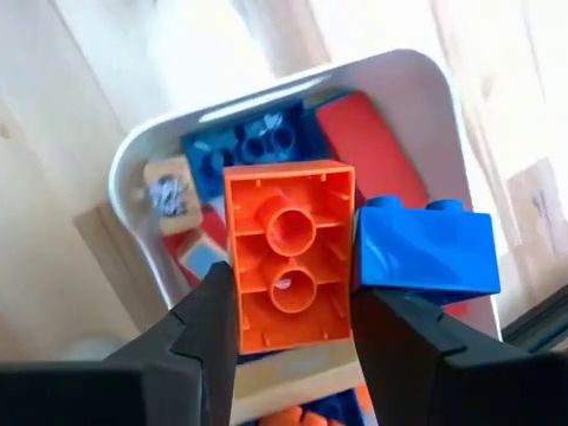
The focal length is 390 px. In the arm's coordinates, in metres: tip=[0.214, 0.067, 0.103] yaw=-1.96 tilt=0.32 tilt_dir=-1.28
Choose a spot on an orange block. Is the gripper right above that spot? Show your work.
Orange block: pixel (289, 199)
Spot straight below the gripper: (297, 281)
Gap right in the image ≈ -0.004 m
Gap up in the image ≈ 0.024 m
Image right, in the arm's axes = (cos(yaw), sin(yaw)) = (cos(-1.96), sin(-1.96)) = (-0.379, -0.925)
Image up, in the arm's axes = (-sin(yaw), cos(yaw)) = (0.925, -0.379)
Move = gap right * image right + gap up * image up = -0.004 * (-0.379, -0.925) + 0.024 * (0.925, -0.379) = (0.024, -0.005) m
Target = tip + move = (0.214, 0.067) + (0.024, -0.005) = (0.238, 0.062) m
Distance to move = sqrt(0.024^2 + (-0.005)^2) = 0.025 m
Lined up (within 0.02 m)? 0.025 >= 0.02, so no
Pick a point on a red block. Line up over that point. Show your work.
Red block: pixel (365, 147)
Spot straight below the gripper: (297, 281)
Gap right in the image ≈ 0.056 m
Gap up in the image ≈ 0.039 m
Image right, in the arm's axes = (cos(yaw), sin(yaw)) = (cos(-1.96), sin(-1.96)) = (-0.379, -0.925)
Image up, in the arm's axes = (-sin(yaw), cos(yaw)) = (0.925, -0.379)
Move = gap right * image right + gap up * image up = 0.056 * (-0.379, -0.925) + 0.039 * (0.925, -0.379) = (0.015, -0.067) m
Target = tip + move = (0.214, 0.067) + (0.015, -0.067) = (0.229, 0.000) m
Distance to move = sqrt(0.015^2 + (-0.067)^2) = 0.069 m
Lined up to begin with (within 0.02 m)? 0.069 >= 0.02, so no
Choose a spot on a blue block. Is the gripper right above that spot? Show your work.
Blue block: pixel (425, 249)
Spot straight below the gripper: (297, 281)
Gap right in the image ≈ 0.023 m
Gap up in the image ≈ 0.014 m
Image right, in the arm's axes = (cos(yaw), sin(yaw)) = (cos(-1.96), sin(-1.96)) = (-0.379, -0.925)
Image up, in the arm's axes = (-sin(yaw), cos(yaw)) = (0.925, -0.379)
Move = gap right * image right + gap up * image up = 0.023 * (-0.379, -0.925) + 0.014 * (0.925, -0.379) = (0.004, -0.027) m
Target = tip + move = (0.214, 0.067) + (0.004, -0.027) = (0.218, 0.040) m
Distance to move = sqrt(0.004^2 + (-0.027)^2) = 0.027 m
Lined up (within 0.02 m)? 0.027 >= 0.02, so no
